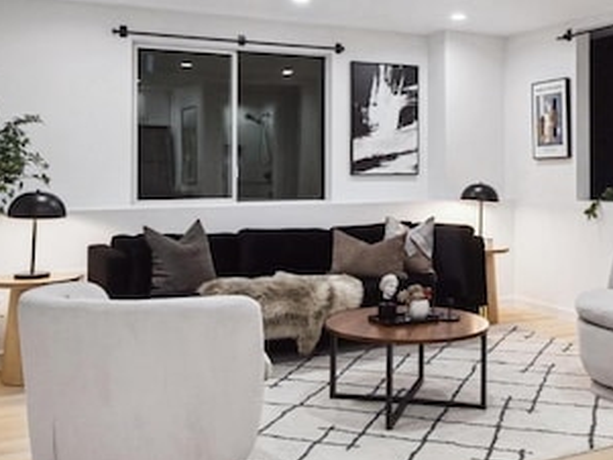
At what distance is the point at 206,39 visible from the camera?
19.9 feet

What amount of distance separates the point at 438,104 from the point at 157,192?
98.3 inches

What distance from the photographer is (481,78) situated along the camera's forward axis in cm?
667

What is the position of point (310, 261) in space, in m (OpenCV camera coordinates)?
(0.05, 0.23, 5.84)

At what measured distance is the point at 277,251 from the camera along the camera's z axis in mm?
5761

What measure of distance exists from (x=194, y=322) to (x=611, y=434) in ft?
6.94

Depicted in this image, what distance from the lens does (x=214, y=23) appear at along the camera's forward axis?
20.0 ft

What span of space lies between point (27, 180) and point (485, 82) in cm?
383

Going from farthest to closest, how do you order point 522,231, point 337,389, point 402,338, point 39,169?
point 522,231
point 39,169
point 337,389
point 402,338

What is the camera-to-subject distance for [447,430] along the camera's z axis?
371cm

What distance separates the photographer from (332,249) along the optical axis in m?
5.84

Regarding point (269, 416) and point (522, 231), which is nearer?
point (269, 416)

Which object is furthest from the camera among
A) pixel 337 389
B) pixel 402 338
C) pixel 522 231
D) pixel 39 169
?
pixel 522 231

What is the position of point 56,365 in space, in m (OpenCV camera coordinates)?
(-0.83, 0.45, 2.77)

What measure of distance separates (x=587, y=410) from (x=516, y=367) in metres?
0.92

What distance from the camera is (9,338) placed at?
4956 millimetres

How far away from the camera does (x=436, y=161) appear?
21.9 feet

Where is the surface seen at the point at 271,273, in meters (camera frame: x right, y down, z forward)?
(-0.24, 0.31, 5.69)

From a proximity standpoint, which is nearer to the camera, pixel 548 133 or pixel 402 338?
pixel 402 338

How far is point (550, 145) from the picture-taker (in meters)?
6.21

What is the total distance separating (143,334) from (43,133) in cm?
338

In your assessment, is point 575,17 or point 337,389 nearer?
point 337,389

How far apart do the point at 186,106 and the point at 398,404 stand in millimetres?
3161
